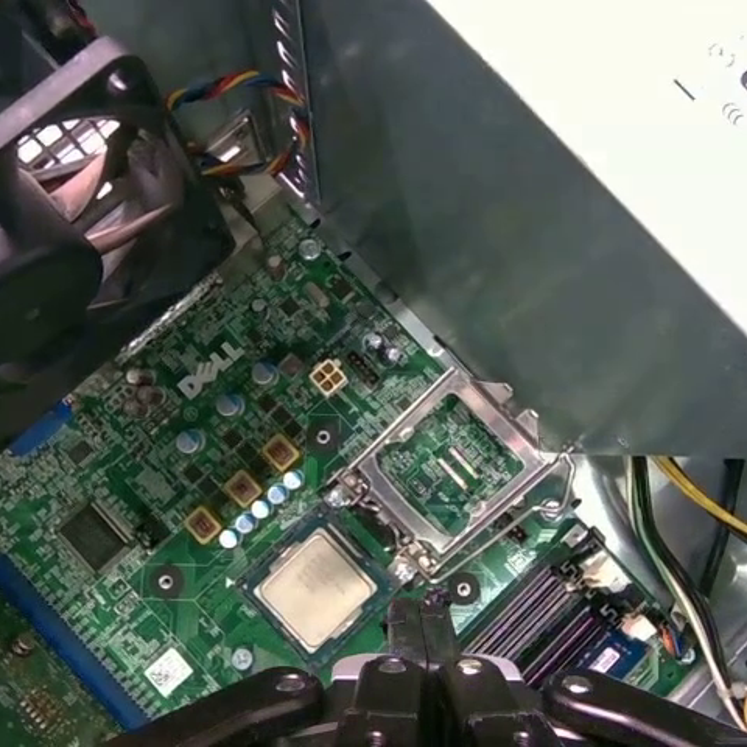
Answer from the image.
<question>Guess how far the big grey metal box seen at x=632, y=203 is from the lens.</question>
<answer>9.3 cm.</answer>
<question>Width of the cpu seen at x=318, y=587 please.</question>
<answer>3.3 cm.</answer>
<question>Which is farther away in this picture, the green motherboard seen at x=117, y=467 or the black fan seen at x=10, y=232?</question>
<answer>The green motherboard.</answer>
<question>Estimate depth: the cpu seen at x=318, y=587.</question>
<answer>21.5 cm.</answer>
